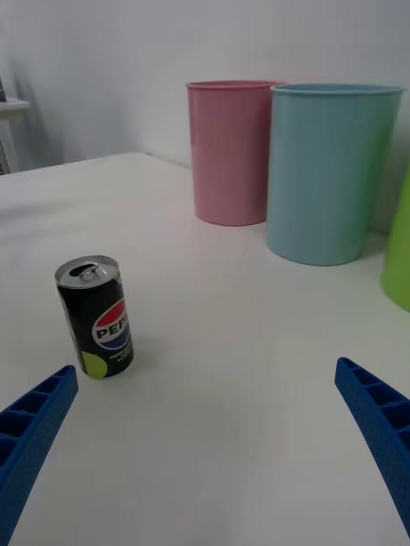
<question>please estimate depth for the point at (x=373, y=433)
Give it in centimetres. Round it. Number only.</question>
<answer>11</answer>
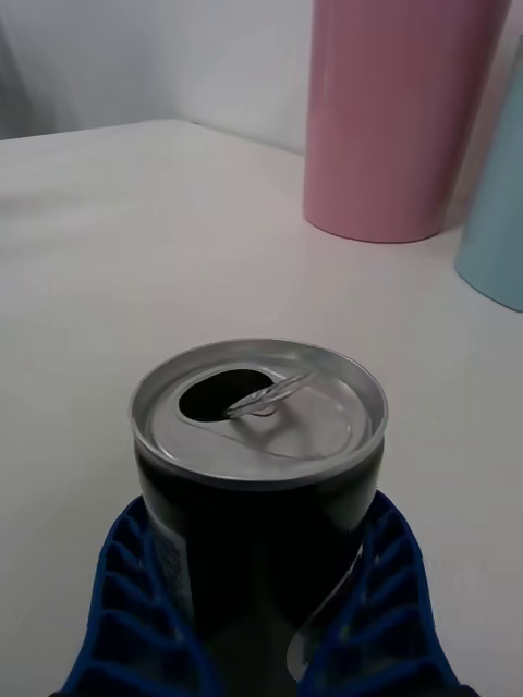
<question>please estimate depth for the point at (x=467, y=520)
Give it in centimetres. Round it. Number only.</question>
<answer>18</answer>
